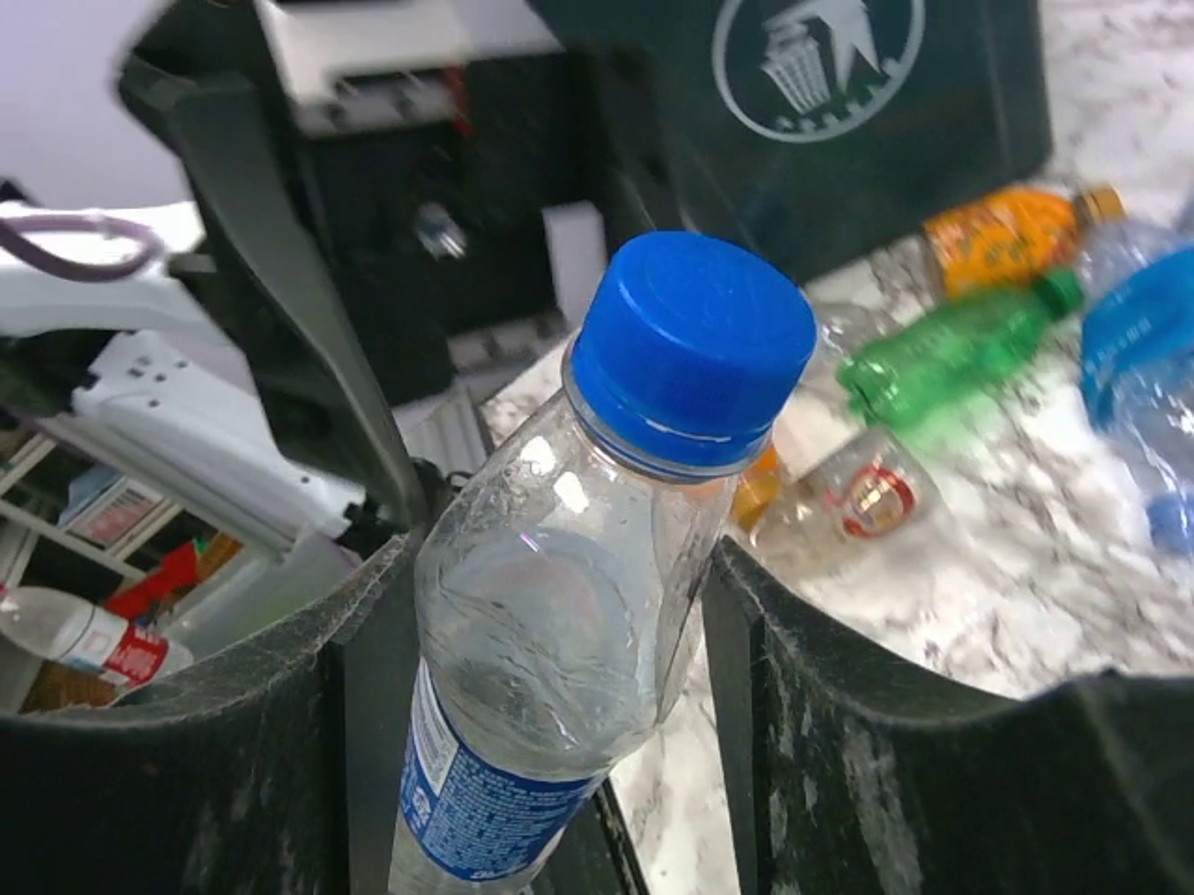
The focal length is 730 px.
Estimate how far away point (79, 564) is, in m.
2.35
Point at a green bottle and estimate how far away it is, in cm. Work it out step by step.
Pixel: (976, 340)
Opposite edges: (851, 401), (1080, 291)
Size in pixels = sqrt((1080 - 851)**2 + (401 - 291)**2) = 254 px
Physical size ~ 15.7 cm
Distance = focal length * physical size / size in pixels = 730 * 15.7 / 254 = 45.1 cm
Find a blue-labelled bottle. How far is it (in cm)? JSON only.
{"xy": [562, 569], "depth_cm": 10.1}
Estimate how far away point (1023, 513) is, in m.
0.42
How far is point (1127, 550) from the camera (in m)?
0.38
